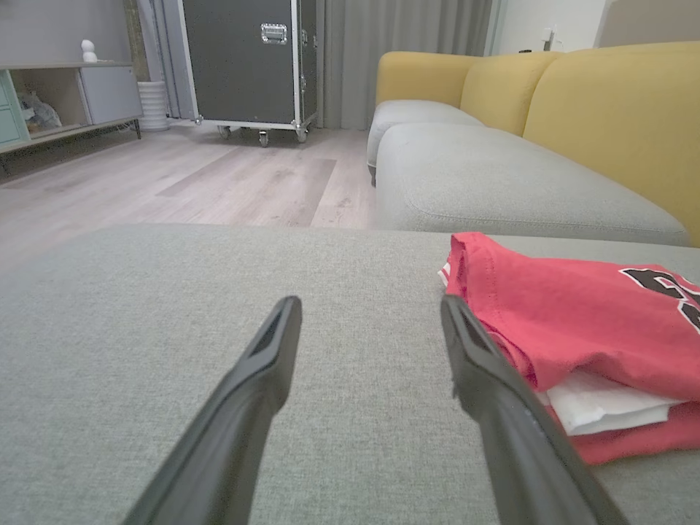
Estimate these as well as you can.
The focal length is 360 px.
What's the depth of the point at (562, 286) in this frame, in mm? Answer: Around 220 mm
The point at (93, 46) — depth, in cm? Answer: Around 254.6 cm
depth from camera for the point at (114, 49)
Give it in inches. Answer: Around 107.9 in
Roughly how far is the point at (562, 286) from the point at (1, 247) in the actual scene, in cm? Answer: Around 156.2 cm
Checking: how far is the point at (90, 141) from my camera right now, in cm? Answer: Around 253.3 cm
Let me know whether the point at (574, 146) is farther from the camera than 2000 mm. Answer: No
